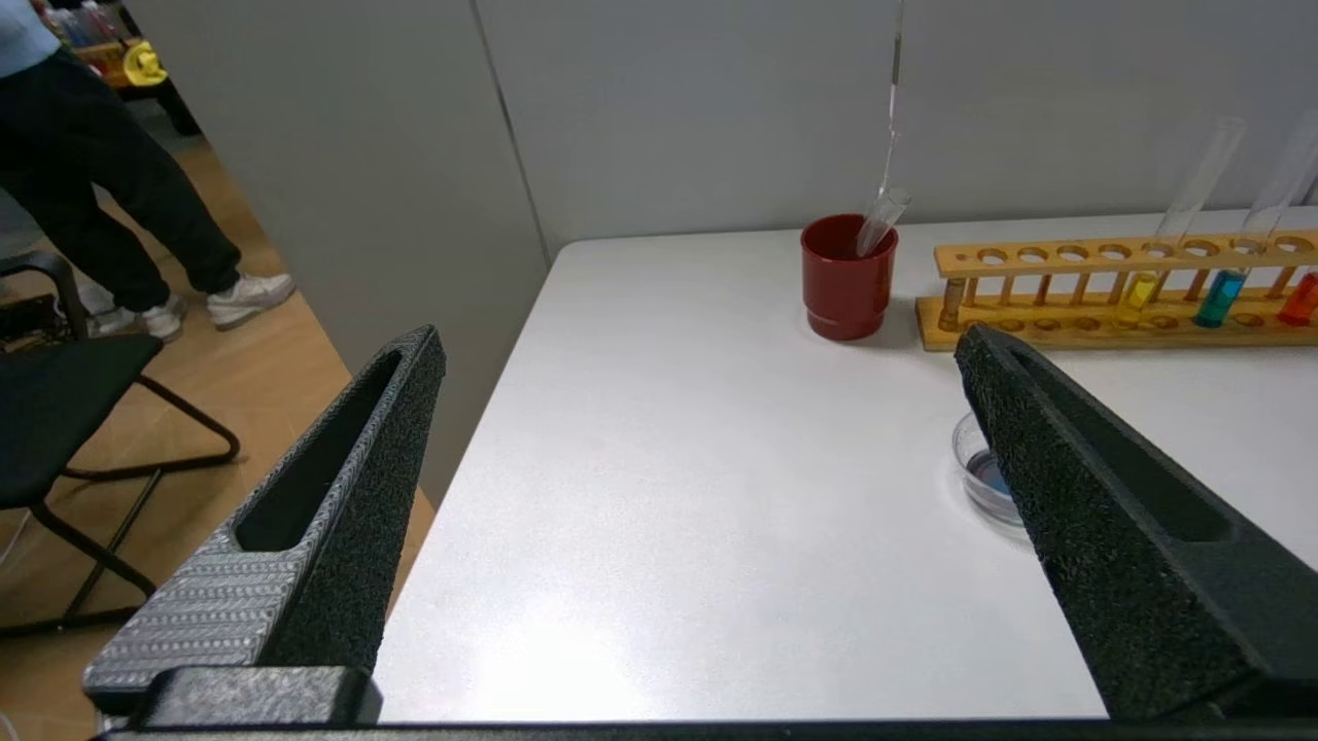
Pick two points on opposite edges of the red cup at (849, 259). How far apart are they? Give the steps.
Real span ~ 11.2 cm
Opposite edges: (849, 214), (849, 340)
Span in pixels = 340 - 214 = 126 px
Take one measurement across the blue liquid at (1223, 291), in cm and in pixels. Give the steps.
Real span ~ 4.6 cm
Opposite edges: (1205, 326), (1234, 272)
Span in pixels = sqrt((1234 - 1205)**2 + (326 - 272)**2) = 61 px
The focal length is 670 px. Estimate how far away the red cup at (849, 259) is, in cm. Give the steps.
Depth = focal length * real span / span in pixels = 670 * 11.2 / 126 = 59.6 cm
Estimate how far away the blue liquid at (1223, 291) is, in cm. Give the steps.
Depth = focal length * real span / span in pixels = 670 * 4.6 / 61 = 50.5 cm
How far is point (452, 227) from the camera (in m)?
0.850
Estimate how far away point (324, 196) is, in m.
0.848
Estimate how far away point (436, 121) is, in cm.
75.2
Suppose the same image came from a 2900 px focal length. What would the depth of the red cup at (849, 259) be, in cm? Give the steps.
Depth = focal length * real span / span in pixels = 2900 * 11.2 / 126 = 257.8 cm
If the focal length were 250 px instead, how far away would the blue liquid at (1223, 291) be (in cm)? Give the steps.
Depth = focal length * real span / span in pixels = 250 * 4.6 / 61 = 18.9 cm
